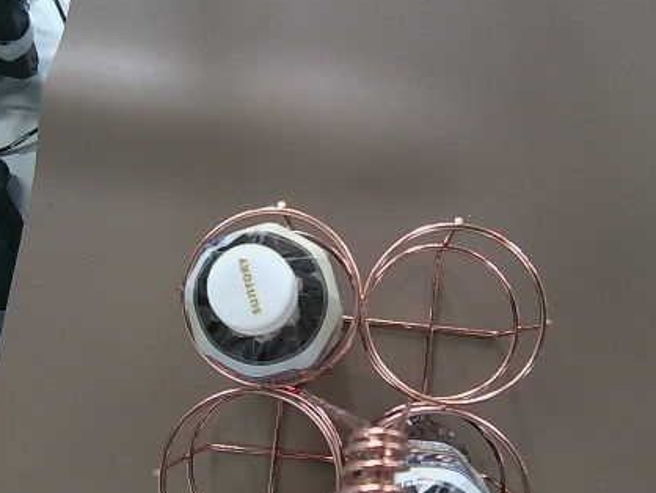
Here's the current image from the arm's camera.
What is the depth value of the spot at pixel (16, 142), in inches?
around 23.2 inches

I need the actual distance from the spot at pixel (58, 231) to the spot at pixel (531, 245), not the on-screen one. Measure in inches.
around 12.0 inches

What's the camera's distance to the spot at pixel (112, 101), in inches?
around 19.2 inches

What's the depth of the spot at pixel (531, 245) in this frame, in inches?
around 18.3 inches

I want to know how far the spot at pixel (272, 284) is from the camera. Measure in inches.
around 9.9 inches

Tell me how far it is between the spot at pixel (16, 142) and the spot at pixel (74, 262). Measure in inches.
around 6.9 inches

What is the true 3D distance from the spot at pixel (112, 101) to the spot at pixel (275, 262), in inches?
around 11.3 inches

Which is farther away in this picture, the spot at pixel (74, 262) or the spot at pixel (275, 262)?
the spot at pixel (74, 262)

